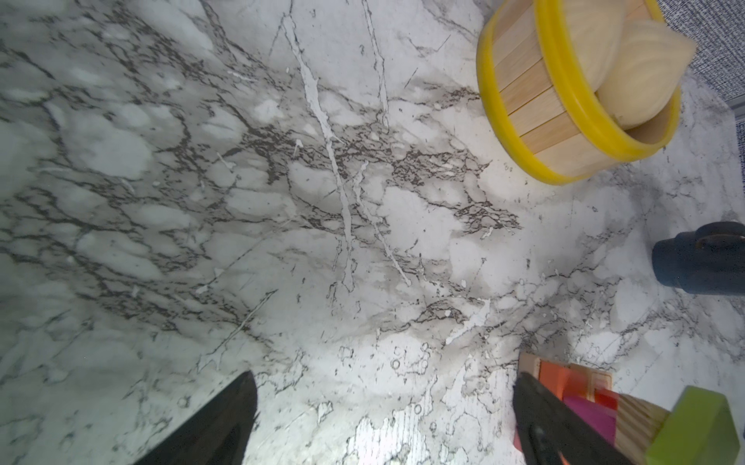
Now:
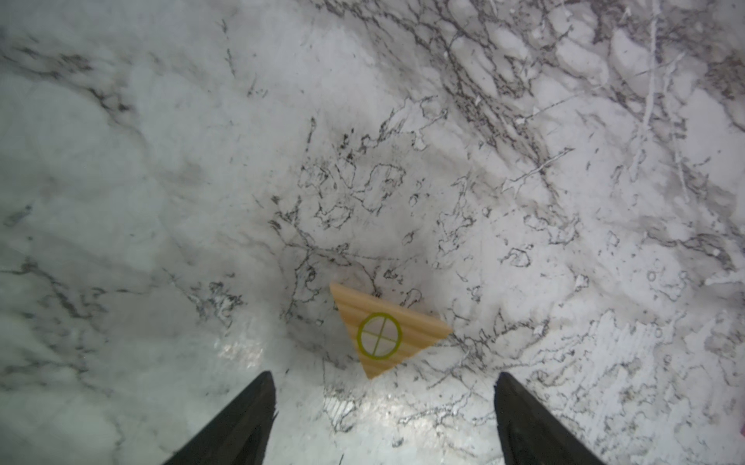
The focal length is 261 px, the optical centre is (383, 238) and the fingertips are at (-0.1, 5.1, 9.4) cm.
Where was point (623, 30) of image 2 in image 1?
[299, 162]
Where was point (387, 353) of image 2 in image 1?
out of view
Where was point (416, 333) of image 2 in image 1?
out of view
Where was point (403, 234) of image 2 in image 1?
out of view
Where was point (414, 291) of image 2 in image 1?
out of view
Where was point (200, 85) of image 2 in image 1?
out of view
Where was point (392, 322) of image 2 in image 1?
out of view
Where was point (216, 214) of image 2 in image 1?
out of view
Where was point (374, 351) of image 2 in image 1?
out of view
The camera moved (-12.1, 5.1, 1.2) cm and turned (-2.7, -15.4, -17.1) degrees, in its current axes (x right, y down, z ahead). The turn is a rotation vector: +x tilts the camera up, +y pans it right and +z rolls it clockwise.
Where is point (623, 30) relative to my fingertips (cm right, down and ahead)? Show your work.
In image 1: (299, 162)
Lens distortion: small
Without the rotation = (299, 162) rotated by (2.7, 15.4, 17.1) degrees = (397, 141)
Parallax in x = 397 − 623 = -226 px
Pixels from centre = 397 − 383 = 14 px
Depth = (focal length × move right − pixels from centre × move ahead) ÷ parallax = (261 × (-12.1) − 14 × 1.2) ÷ (-226) = (-3158.1 − 16.8) ÷ (-226) = -3174.9 ÷ (-226) = 14.0 cm
Right of the camera ≈ 12.9 cm
Down from the camera ≈ -10.5 cm
Offset = (right, down, depth) − fingertips = (12.9, -10.5, 14.0) − (-0.1, 5.1, 9.4) = (13.0, -15.6, 4.6) cm
If I closed now, would that point be between the fingertips? no
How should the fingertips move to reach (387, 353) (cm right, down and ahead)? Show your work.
In image 1: out of view, so can't triangulate
Estimated depth ≈ 10.7 cm
Right of the camera ≈ 0.2 cm
Down from the camera ≈ 4.4 cm
Offset = (right, down, depth) − fingertips = (0.2, 4.4, 10.7) − (-0.1, 5.1, 9.4) = (0.3, -0.7, 1.3) cm
If I closed now, would that point be between the fingertips? maybe
